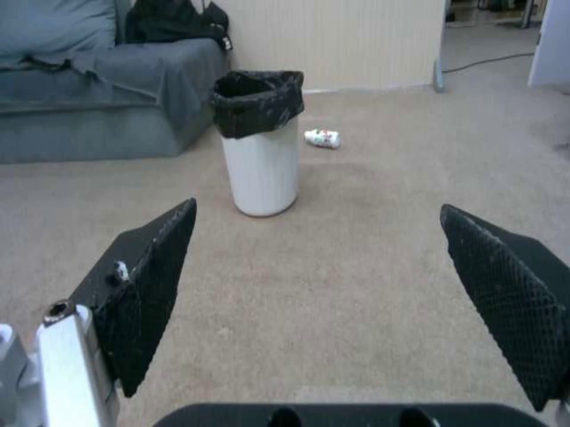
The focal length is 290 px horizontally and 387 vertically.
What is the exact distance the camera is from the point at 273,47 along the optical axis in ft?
5.496

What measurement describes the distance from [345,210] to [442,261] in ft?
0.843

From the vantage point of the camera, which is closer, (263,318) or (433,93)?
(263,318)

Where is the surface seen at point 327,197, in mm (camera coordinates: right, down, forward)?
(122, -42, 844)

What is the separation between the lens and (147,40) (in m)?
1.463

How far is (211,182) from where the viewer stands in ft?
3.268

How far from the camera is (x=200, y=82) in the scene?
123.5 cm

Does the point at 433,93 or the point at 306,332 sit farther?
the point at 433,93

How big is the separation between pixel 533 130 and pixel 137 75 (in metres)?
1.466

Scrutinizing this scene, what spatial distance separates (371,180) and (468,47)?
2.034m

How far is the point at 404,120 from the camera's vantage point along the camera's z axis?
1256mm

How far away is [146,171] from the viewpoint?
3.656 ft

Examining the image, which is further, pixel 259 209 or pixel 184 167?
pixel 184 167

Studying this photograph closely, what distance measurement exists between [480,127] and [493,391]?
37.74 inches

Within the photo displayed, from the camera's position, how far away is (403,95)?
1.519 metres

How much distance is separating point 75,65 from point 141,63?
26.3 centimetres

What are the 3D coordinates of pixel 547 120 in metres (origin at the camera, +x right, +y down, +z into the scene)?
(1.012, -0.282, 1.114)

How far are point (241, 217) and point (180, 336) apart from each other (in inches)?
12.92

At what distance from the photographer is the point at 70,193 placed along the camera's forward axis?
3.399 ft

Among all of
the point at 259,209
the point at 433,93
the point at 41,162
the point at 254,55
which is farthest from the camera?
the point at 254,55

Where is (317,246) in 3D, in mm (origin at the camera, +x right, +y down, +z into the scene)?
(76, 52, 692)

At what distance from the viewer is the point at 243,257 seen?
0.688 m

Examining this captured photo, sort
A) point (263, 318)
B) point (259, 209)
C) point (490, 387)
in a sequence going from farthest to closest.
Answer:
point (259, 209), point (263, 318), point (490, 387)
